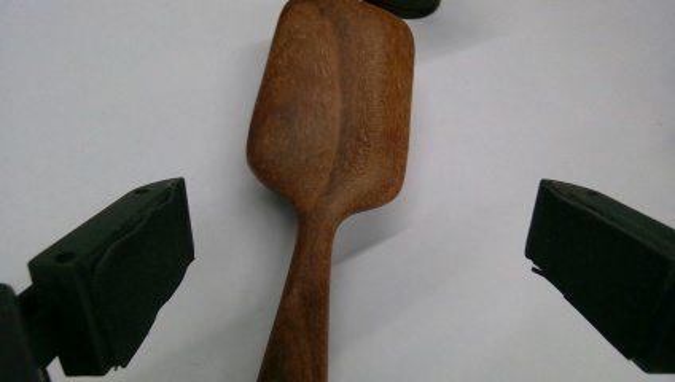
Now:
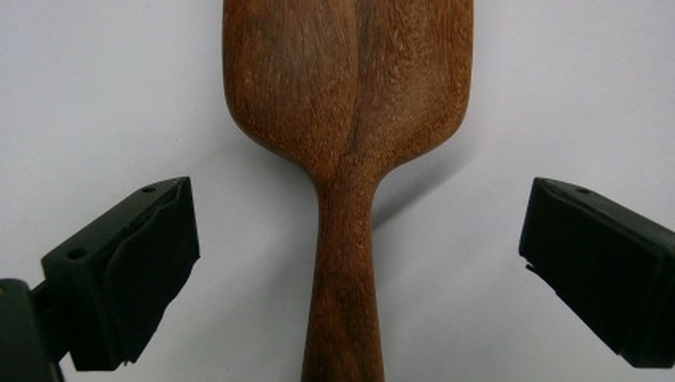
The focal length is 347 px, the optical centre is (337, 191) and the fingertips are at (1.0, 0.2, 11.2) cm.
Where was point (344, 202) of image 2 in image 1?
[317, 227]
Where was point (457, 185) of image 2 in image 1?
[395, 244]
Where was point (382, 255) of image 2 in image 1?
[336, 287]
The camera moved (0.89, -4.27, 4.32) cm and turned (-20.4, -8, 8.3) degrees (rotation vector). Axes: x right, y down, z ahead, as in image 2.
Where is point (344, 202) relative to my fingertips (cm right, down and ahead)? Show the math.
In image 1: (317, 227)
Lens distortion: small
Without the rotation = (317, 227) rotated by (20.4, 8, -8.3) degrees = (362, 101)
Disparity in y = 101 − 202 = -101 px
Pixels from centre = 101 − 191 = -90 px
Depth = (focal length × move down − pixels from centre × move ahead) ÷ disparity = (347 × (-4.27) − (-90) × 4.32) ÷ (-101) = (-1481.69 − (-388.8)) ÷ (-101) = -1092.89 ÷ (-101) = 10.8 cm
Right of the camera = (x − centre x) × depth ÷ focal length = (344 − 337) × 10.8 ÷ 347 = 0.2 cm
Down from the camera = (y − centre y) × depth ÷ focal length = (202 − 191) × 10.8 ÷ 347 = 0.3 cm
Offset = (right, down, depth) − fingertips = (0.2, 0.3, 10.8) − (1.0, 0.2, 11.2) = (-0.8, 0.1, -0.4) cm
If I closed now, would that point be between the fingertips? yes
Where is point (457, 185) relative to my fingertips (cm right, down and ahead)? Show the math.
In image 1: (395, 244)
Lens distortion: small
Without the rotation = (395, 244) rotated by (20.4, 8, -8.3) degrees = (446, 106)
Disparity in y = 106 − 185 = -79 px
Pixels from centre = 106 − 191 = -85 px
Depth = (focal length × move down − pixels from centre × move ahead) ÷ disparity = (347 × (-4.27) − (-85) × 4.32) ÷ (-79) = (-1481.69 − (-367.2)) ÷ (-79) = -1114.49 ÷ (-79) = 14.1 cm
Right of the camera = (x − centre x) × depth ÷ focal length = (457 − 337) × 14.1 ÷ 347 = 4.9 cm
Down from the camera = (y − centre y) × depth ÷ focal length = (185 − 191) × 14.1 ÷ 347 = -0.2 cm
Offset = (right, down, depth) − fingertips = (4.9, -0.2, 14.1) − (1.0, 0.2, 11.2) = (3.9, -0.4, 2.9) cm
If I closed now, would that point be between the fingertips? no
